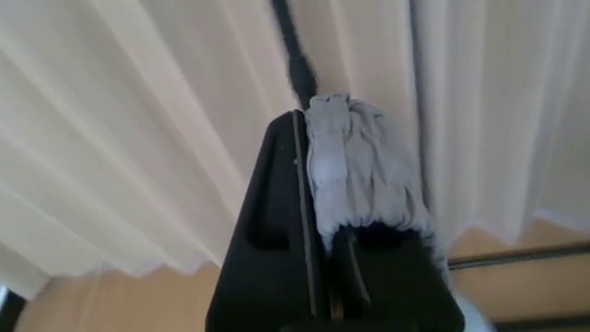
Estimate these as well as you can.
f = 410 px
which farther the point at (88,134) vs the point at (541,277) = point at (541,277)
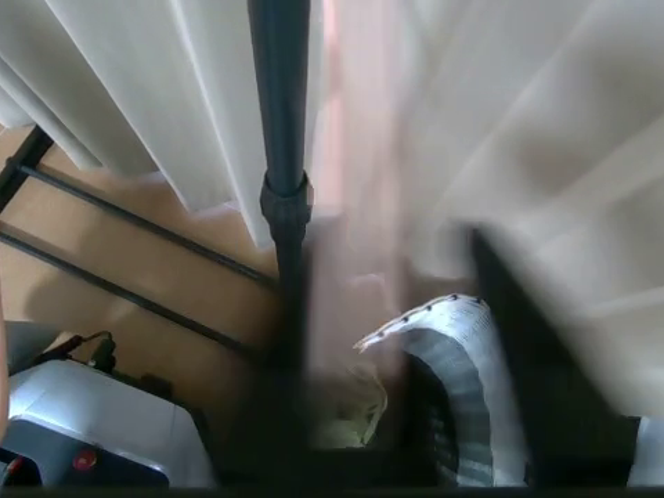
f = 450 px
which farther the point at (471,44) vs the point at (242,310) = point at (242,310)
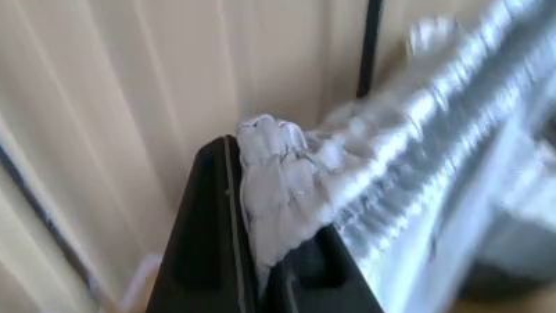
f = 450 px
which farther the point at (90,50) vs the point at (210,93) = point at (210,93)
